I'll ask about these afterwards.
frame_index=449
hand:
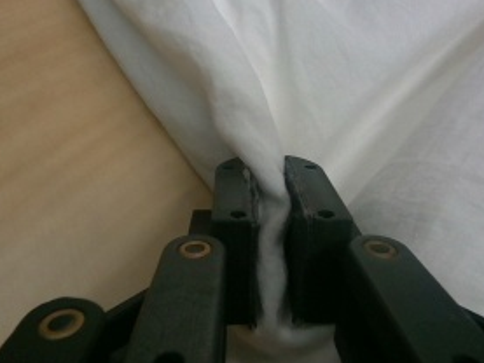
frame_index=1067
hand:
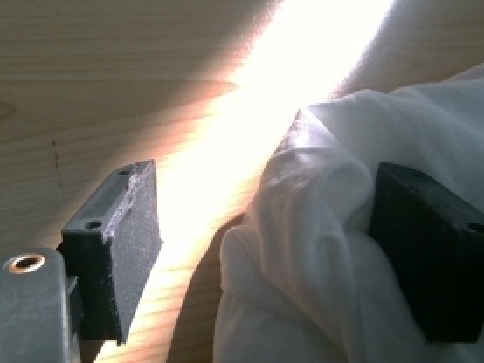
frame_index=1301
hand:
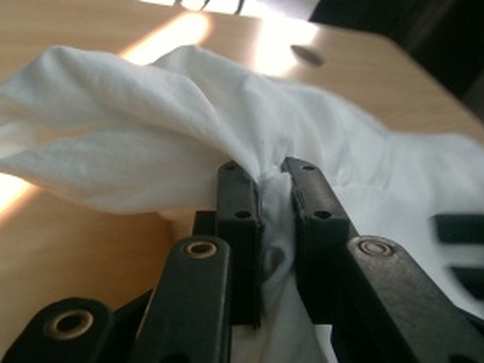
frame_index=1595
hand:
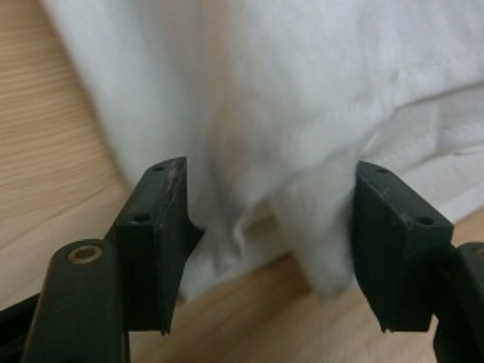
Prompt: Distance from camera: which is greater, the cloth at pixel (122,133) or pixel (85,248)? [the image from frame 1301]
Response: Pixel (85,248)

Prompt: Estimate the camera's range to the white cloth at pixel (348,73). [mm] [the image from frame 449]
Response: Around 142 millimetres

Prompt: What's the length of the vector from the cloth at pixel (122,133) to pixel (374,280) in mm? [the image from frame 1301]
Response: Around 89 millimetres

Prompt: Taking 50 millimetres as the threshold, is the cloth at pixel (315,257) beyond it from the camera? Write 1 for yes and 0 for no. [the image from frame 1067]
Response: 1

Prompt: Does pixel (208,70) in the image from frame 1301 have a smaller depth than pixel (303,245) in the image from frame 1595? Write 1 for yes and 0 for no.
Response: 0

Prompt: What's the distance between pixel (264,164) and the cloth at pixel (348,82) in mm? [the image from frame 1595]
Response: Around 36 millimetres

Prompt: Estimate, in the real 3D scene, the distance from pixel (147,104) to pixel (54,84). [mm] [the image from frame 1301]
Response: Around 30 millimetres

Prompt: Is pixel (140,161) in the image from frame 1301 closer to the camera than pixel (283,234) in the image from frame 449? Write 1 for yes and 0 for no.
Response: 0

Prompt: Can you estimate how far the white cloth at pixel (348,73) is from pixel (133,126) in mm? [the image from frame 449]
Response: Around 81 millimetres

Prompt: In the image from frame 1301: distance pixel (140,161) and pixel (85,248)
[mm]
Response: Around 104 millimetres

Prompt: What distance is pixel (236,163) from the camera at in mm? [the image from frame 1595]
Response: Around 104 millimetres

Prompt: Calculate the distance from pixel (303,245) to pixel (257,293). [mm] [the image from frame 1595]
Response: Around 19 millimetres

